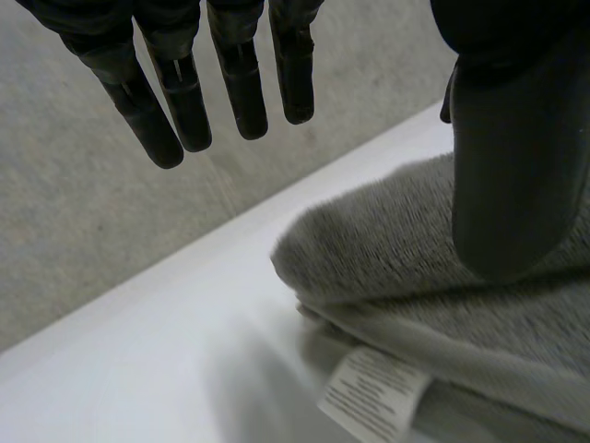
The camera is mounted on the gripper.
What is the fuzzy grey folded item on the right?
It looks like a folded grey towel.

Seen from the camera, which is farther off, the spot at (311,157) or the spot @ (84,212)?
the spot at (311,157)

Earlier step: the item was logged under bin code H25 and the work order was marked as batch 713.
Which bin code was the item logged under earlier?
H25

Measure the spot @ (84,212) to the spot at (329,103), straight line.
0.497 m

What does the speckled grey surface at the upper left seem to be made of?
Concrete or something like it

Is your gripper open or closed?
Your gripper is open, with its fingers spread apart from the thumb.

